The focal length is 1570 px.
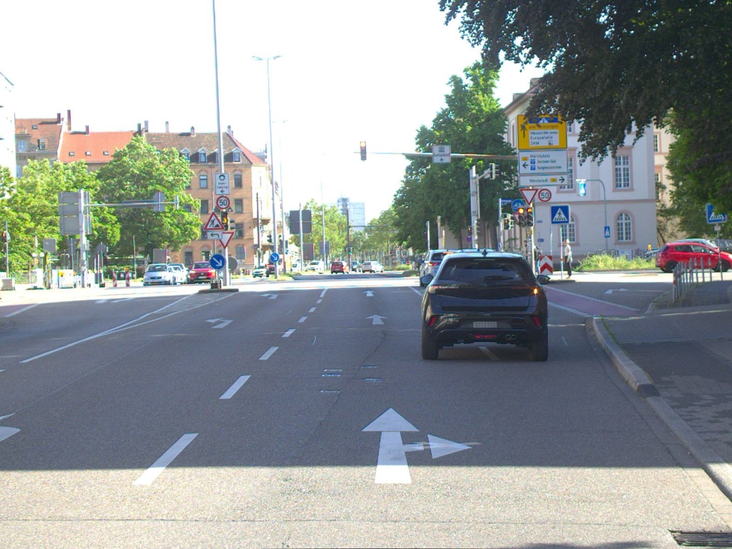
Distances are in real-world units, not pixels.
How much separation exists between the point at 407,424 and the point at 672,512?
4.91 m

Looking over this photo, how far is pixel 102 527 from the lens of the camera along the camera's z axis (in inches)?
351

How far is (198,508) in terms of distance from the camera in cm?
944

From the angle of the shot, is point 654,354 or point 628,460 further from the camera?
point 654,354

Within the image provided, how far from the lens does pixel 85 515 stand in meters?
9.25

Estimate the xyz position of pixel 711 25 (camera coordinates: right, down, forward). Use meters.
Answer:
(6.86, -4.90, 31.05)

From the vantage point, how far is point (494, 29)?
30.9m

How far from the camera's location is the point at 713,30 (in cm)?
2944

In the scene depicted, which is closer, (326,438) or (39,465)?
(39,465)

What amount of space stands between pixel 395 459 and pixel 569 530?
2.96 m

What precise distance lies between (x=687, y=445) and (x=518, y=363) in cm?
855

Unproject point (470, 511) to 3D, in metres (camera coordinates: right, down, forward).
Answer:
(0.63, 1.42, 9.46)

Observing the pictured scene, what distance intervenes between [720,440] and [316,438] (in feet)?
10.8

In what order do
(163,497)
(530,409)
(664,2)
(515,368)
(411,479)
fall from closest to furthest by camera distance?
1. (163,497)
2. (411,479)
3. (530,409)
4. (515,368)
5. (664,2)

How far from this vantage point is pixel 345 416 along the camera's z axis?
14.7 metres

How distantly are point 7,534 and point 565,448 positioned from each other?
17.3 feet

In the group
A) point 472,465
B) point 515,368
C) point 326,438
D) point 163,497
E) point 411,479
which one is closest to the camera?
point 163,497

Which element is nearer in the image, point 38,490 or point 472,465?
point 38,490

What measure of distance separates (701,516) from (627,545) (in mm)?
1127

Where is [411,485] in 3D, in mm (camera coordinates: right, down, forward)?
(301, 1403, 10484)

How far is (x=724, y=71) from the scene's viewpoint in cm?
2977

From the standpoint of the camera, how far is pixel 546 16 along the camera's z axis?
2807 centimetres

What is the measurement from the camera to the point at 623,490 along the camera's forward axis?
10330 mm
